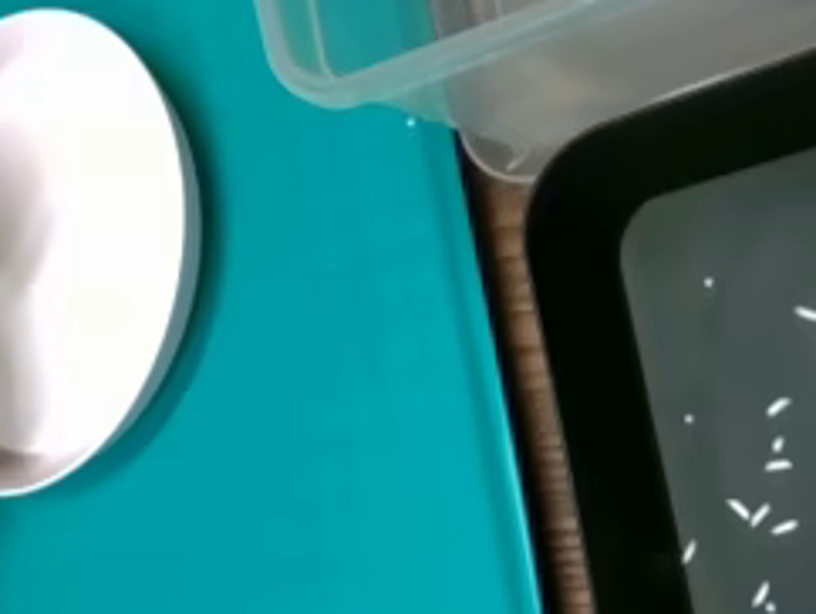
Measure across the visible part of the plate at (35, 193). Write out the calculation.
Real size ≈ 19.1 cm
Opposite edges: (21, 492), (41, 10)
Size in pixels = sqrt((41 - 21)^2 + (492 - 10)^2) = 482 px
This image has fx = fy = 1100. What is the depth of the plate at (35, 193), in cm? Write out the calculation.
Distance from the camera = focal length * real size / size in pixels = 1100 * 19.1 / 482 = 43.6 cm
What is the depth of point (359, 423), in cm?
34.2
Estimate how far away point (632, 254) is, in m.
0.295
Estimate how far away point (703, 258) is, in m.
0.283
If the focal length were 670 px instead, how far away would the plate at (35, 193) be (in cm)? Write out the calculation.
Distance from the camera = focal length * real size / size in pixels = 670 * 19.1 / 482 = 26.5 cm
